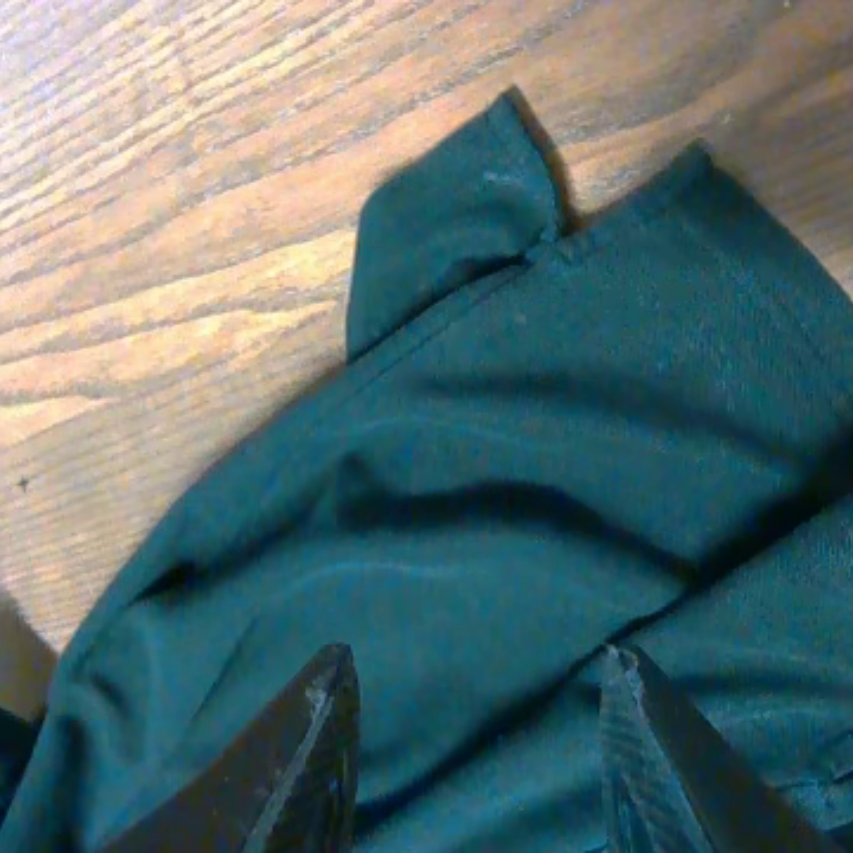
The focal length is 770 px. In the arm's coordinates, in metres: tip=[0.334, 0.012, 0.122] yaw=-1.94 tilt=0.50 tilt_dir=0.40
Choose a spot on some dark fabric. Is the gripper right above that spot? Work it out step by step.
Dark fabric: at (621, 451)
Spot straight below the gripper: (648, 516)
Offset right in the picture ~ -0.008 m
Offset up in the picture ~ 0.018 m
Picture right, in the arm's axes = (cos(yaw), sin(yaw)) = (cos(-1.94), sin(-1.94)) = (-0.361, -0.933)
Picture up, in the arm's axes = (-sin(yaw), cos(yaw)) = (0.933, -0.361)
Move = offset right * picture right + offset up * picture up = -0.008 * (-0.361, -0.933) + 0.018 * (0.933, -0.361) = (0.020, 0.001) m
New position = tip + move = (0.334, 0.012) + (0.020, 0.001) = (0.354, 0.013) m
Distance to move = sqrt(0.020**2 + 0.001**2) = 0.02002 m
Lined up (within 0.02 m)? 0.02002 >= 0.02, so no
